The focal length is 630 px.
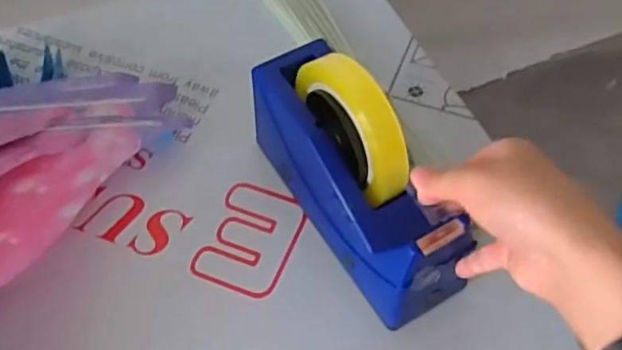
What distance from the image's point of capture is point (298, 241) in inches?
19.61

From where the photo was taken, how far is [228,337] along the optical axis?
1.534 feet

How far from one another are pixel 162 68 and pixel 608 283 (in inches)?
18.18

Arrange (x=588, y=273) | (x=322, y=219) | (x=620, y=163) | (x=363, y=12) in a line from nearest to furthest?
(x=588, y=273) → (x=322, y=219) → (x=363, y=12) → (x=620, y=163)

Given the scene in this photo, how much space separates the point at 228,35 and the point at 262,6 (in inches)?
1.93

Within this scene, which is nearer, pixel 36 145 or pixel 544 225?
pixel 544 225

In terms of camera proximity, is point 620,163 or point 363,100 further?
point 620,163

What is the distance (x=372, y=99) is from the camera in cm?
40.8

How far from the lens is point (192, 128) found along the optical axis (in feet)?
1.832

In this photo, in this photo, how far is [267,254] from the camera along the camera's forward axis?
493mm

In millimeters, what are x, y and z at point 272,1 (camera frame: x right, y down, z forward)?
(-40, -179, 653)

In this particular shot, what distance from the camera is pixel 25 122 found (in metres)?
0.527

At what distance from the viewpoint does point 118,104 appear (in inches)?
21.33

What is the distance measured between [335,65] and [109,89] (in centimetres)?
22.5

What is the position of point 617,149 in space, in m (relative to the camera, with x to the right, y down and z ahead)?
(0.553, -0.045, 1.141)

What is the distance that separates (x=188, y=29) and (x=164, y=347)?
0.327 meters

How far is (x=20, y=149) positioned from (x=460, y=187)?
0.354 m

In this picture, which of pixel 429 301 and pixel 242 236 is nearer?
pixel 429 301

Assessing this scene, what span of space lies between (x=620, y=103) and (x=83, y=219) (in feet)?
3.505

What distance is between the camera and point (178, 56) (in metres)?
0.622

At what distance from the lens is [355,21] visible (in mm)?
636

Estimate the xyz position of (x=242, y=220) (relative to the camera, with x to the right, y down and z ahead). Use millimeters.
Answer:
(-56, 37, 512)

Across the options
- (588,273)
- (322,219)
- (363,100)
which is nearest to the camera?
(588,273)
